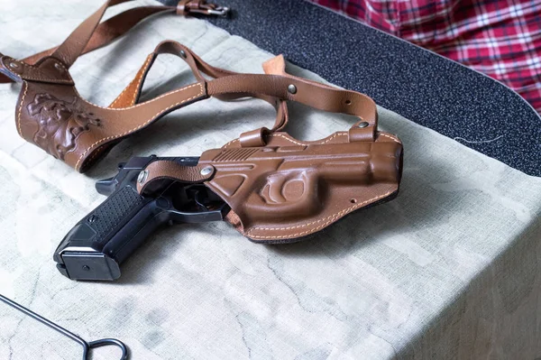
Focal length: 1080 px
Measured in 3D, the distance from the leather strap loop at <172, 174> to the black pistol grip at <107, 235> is 2 inches.
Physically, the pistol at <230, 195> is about 9 inches in length.
